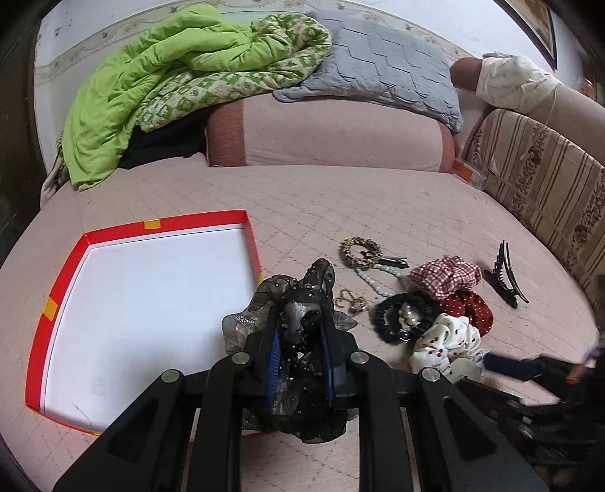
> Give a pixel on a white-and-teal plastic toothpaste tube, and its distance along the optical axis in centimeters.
not in the image
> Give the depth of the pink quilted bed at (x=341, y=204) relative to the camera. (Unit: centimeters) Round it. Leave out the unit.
39
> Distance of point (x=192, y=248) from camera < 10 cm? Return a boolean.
false
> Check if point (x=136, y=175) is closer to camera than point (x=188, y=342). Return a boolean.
false
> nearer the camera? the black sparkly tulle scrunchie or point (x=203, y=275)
black sparkly tulle scrunchie
